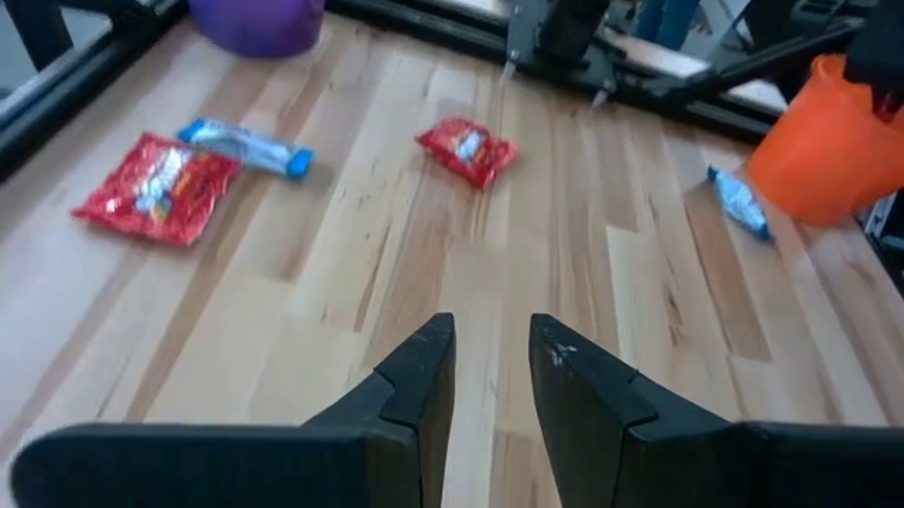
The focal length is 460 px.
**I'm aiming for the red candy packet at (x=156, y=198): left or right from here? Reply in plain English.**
Left, as far as I can tell.

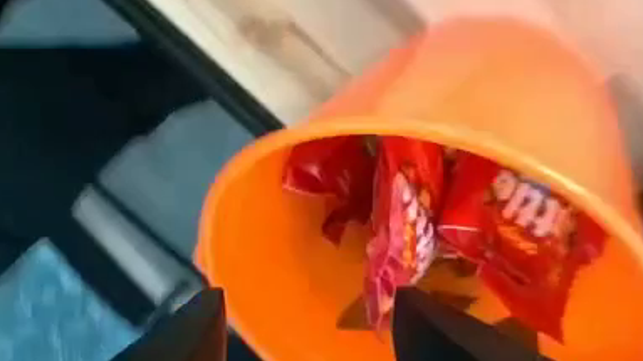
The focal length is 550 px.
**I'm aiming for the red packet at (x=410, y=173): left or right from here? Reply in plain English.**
Right, as far as I can tell.

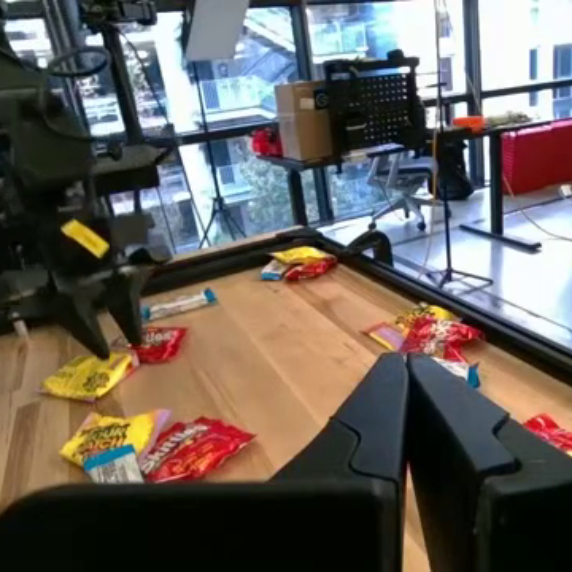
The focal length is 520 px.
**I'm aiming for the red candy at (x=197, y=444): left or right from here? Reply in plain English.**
Left, as far as I can tell.

